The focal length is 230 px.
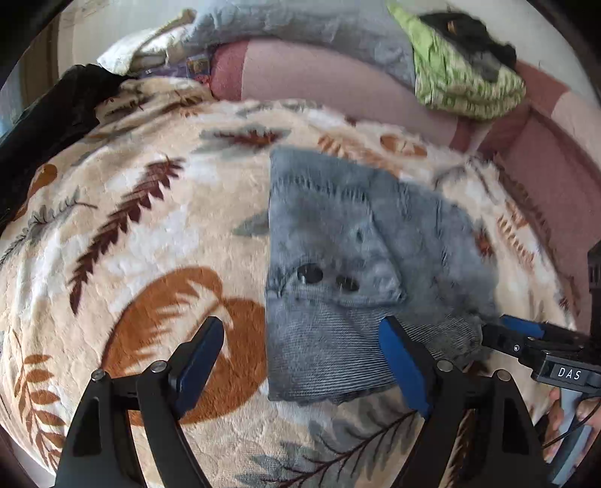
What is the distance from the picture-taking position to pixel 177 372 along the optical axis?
65 millimetres

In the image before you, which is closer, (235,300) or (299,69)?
(235,300)

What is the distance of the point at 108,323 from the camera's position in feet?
0.412

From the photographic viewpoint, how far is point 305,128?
0.356 metres

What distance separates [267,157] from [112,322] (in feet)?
0.846

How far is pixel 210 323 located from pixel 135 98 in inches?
23.34

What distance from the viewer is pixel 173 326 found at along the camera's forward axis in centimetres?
14.0

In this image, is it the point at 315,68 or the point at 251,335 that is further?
the point at 315,68

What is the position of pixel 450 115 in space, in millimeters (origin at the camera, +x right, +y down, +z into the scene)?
(435, -413, 462)

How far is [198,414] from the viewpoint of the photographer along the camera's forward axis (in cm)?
10.9

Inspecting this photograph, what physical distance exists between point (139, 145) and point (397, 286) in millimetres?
375

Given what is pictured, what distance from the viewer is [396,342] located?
8.7cm

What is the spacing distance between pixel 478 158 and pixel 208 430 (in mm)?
896

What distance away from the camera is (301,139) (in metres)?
0.332

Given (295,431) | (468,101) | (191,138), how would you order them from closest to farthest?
(295,431)
(191,138)
(468,101)

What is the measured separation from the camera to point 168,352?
128 millimetres

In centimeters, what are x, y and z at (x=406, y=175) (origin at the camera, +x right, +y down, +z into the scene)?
(16.1, -12.5, 30.5)

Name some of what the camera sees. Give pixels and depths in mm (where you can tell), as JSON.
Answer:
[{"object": "grey-blue denim pants", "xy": [352, 270], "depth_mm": 142}, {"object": "leaf-print blanket", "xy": [158, 240], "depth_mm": 180}, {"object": "green patterned folded cloth", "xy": [461, 83]}]
